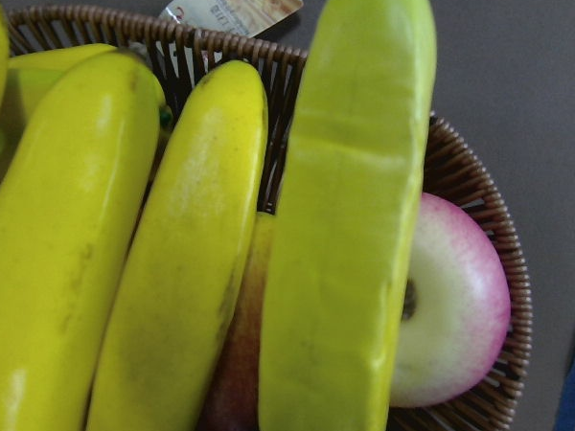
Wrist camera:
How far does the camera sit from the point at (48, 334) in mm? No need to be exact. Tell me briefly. About 120 millimeters.
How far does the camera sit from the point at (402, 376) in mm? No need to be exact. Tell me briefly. About 142 millimeters.
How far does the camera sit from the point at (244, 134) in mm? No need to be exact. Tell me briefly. About 154 millimeters.
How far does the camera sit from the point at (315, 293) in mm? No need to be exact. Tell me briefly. About 114 millimeters.
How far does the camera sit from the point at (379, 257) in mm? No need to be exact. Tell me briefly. About 110 millimeters.
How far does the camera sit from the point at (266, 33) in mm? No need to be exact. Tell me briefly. About 224 millimeters.
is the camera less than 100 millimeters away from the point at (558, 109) nope
